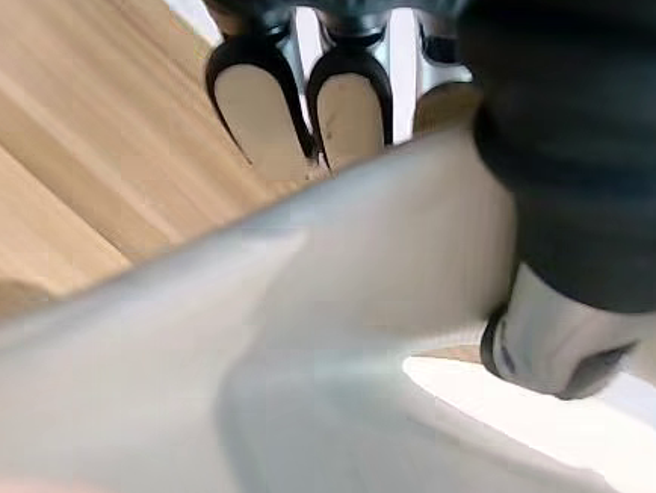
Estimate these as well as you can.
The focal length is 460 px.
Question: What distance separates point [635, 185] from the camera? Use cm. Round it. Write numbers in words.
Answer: Five centimetres.

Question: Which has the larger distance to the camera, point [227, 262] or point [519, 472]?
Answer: Point [519, 472].

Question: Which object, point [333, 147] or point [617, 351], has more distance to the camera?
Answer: Point [333, 147].

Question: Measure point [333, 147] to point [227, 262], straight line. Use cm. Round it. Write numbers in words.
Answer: Three centimetres.

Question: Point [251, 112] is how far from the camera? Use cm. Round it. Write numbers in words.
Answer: Ten centimetres.

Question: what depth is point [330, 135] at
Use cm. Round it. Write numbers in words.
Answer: Ten centimetres.

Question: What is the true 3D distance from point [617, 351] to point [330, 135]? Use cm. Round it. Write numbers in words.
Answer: Seven centimetres.

